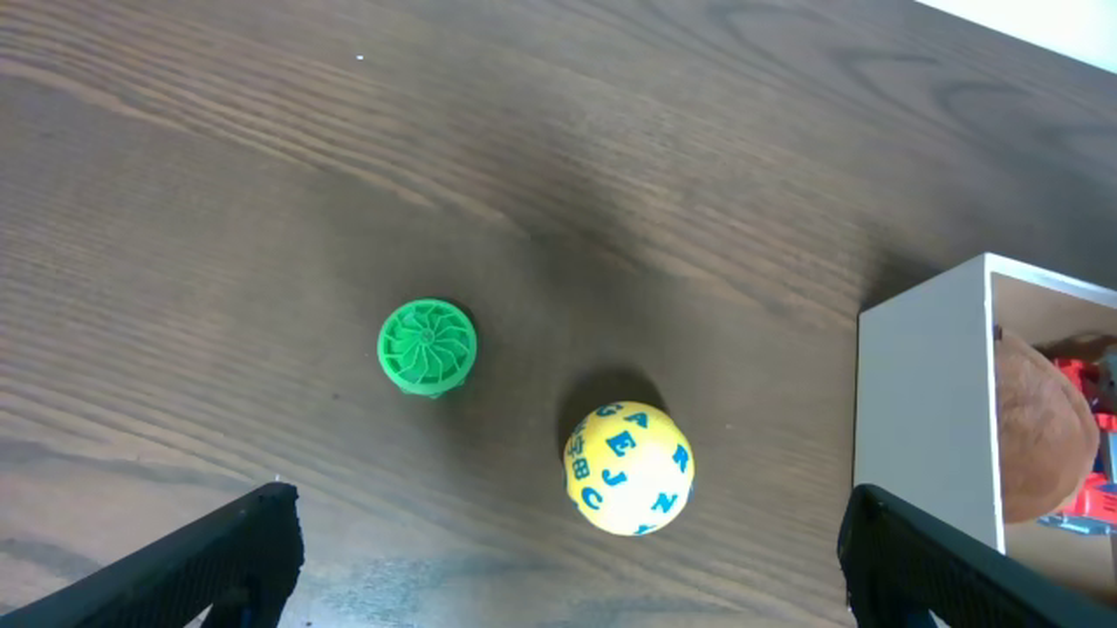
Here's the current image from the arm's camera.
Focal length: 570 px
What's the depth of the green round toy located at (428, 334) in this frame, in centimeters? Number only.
30.3
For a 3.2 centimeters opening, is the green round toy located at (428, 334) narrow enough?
No.
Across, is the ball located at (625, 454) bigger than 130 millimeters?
No.
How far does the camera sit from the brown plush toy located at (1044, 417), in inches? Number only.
11.3
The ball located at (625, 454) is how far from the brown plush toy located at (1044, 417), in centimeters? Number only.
21.9
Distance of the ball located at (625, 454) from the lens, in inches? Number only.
10.4
